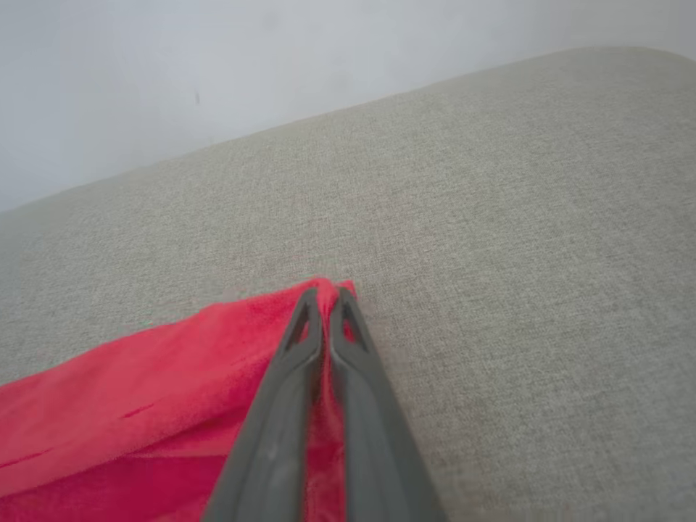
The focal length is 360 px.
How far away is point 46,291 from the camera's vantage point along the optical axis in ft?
0.633

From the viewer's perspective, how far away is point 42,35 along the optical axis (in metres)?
0.348

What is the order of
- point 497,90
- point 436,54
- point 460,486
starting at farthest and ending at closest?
point 436,54, point 497,90, point 460,486

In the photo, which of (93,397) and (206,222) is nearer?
(93,397)

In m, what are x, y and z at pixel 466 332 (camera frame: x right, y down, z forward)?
(0.045, 0.027, 0.138)

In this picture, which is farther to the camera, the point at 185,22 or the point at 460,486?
the point at 185,22

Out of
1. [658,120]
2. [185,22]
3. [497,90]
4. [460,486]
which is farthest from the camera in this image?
[185,22]

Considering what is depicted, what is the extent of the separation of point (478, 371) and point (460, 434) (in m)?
0.023

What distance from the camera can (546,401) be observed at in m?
0.118

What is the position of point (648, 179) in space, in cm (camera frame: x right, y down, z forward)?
(14.7, -4.0, 17.4)

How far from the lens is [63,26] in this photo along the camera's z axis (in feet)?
1.134

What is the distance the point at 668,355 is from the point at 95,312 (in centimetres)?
24.4

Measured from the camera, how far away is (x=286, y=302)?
5.49 inches

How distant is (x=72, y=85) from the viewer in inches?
15.23

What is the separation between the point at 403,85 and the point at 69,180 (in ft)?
1.524

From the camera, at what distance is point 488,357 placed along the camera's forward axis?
0.130m

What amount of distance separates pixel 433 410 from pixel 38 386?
162 mm

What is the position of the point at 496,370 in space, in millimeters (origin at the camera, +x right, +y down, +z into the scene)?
(52, 39, 127)

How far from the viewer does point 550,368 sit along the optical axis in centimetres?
12.4

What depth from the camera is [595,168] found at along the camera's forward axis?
0.607ft

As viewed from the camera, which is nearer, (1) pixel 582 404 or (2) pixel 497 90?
(1) pixel 582 404

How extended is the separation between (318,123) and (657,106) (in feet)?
0.728

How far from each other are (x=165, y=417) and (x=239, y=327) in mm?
39
